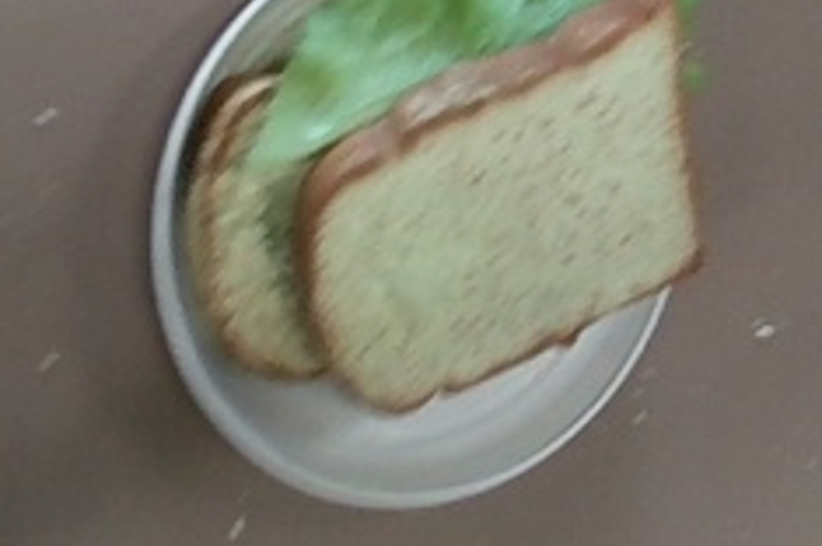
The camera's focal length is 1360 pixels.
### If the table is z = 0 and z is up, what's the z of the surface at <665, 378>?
About 0.0 cm

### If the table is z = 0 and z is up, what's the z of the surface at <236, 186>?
About 2.2 cm

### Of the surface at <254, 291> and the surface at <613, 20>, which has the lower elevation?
The surface at <254, 291>

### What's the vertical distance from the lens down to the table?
About 42.3 cm

